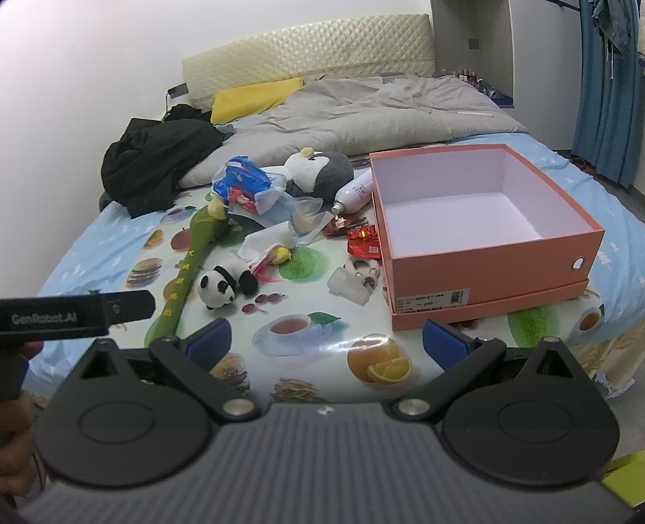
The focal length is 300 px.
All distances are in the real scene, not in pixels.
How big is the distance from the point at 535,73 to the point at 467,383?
2.33 metres

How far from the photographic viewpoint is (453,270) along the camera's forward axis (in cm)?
31.4

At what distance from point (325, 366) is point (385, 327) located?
0.10 meters

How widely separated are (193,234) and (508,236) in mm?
634

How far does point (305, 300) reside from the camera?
452 millimetres

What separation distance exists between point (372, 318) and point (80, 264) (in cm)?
85.6

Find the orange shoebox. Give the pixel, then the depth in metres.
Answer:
[488,270], 0.313 metres

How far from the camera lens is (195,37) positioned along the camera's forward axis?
65.28 inches

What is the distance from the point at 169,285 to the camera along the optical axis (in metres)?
0.54

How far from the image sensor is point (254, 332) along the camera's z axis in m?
0.42

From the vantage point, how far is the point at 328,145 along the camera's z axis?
2.740 feet

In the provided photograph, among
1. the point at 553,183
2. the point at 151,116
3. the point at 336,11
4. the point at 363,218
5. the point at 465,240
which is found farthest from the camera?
the point at 151,116

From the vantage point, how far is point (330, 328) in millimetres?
402

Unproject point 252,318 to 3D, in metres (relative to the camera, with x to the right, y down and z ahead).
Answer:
(-0.117, 0.107, 0.441)

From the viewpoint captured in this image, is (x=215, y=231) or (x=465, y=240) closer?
(x=465, y=240)

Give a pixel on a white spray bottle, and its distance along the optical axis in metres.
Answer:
(355, 196), 0.609 metres

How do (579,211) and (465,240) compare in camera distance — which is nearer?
(579,211)

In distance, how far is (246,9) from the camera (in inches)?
62.25

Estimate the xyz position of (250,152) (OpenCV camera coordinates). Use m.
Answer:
(-0.244, -0.305, 0.892)
